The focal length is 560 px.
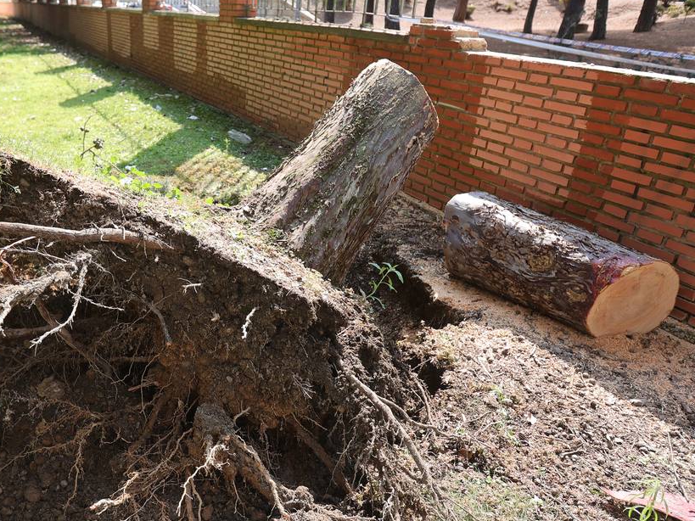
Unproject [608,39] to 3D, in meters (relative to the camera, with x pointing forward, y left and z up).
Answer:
(18.79, -7.76, 6.79)

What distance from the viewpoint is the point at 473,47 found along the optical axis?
16.7 ft

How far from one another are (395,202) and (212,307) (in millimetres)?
3536

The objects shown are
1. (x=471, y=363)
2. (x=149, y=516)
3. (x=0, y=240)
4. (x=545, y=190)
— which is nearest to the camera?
(x=149, y=516)

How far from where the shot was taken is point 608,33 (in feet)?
66.9

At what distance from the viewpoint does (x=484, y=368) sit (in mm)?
3152

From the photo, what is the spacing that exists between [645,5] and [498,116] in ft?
58.5

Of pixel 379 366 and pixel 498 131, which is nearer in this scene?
pixel 379 366

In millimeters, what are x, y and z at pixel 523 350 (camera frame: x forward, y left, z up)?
(3345, -936, -498)

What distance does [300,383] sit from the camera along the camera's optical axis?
2.31m

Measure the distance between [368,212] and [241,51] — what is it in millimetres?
5365

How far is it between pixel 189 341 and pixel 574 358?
2172mm

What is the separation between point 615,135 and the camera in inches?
159

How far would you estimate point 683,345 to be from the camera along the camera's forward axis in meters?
3.67

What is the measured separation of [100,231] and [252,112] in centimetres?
586

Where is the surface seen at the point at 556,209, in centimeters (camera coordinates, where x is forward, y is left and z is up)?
(443, -147, 38)

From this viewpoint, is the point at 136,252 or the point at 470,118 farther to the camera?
the point at 470,118

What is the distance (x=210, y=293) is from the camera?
2.30 m

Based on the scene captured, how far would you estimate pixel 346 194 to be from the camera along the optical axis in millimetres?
3197

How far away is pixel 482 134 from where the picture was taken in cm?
492

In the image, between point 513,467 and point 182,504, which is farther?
point 513,467

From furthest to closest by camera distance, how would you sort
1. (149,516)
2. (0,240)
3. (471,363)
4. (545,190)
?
(545,190), (471,363), (0,240), (149,516)

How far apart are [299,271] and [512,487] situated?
4.20 ft
